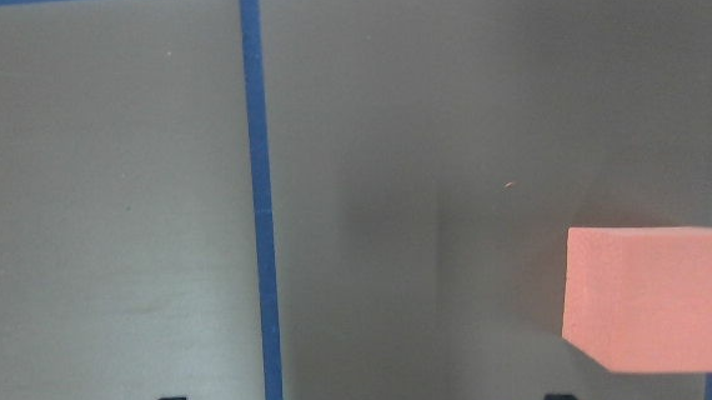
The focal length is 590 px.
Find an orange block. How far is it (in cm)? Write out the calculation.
Location: (638, 288)
Endpoints: (637, 229), (637, 371)
Apparent span = 371 - 229 = 142 px
Physical span ≈ 6.3 cm
Distance from the camera = focal length × physical span / apparent span = 590 × 6.3 / 142 = 26.2 cm
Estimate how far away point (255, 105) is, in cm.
30.7
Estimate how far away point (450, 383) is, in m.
0.323
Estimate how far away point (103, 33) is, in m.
0.304
